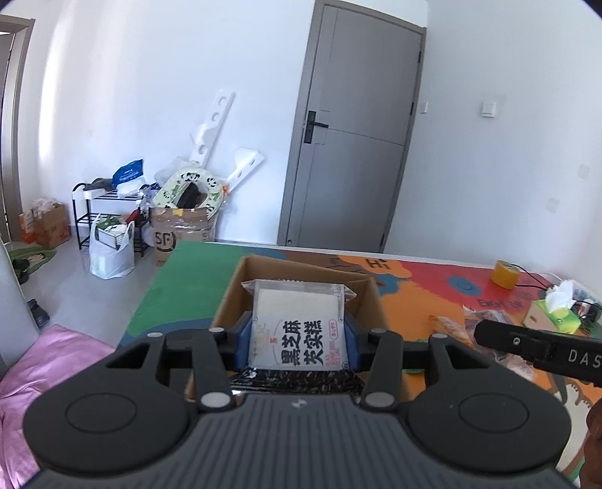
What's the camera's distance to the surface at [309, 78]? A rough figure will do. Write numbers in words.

Sixty-three inches

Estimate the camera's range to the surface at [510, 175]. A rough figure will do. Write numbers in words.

Thirty-seven inches

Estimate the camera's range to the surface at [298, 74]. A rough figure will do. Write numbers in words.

Sixty-three inches

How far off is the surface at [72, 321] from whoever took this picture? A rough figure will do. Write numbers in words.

Forty-three inches

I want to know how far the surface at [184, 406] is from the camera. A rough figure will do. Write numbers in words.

Two inches

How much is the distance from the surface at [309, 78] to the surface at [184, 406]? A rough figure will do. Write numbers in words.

Seventy-seven inches

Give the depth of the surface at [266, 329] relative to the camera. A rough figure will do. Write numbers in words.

Five inches

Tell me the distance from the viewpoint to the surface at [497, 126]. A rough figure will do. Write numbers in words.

Thirty-nine inches

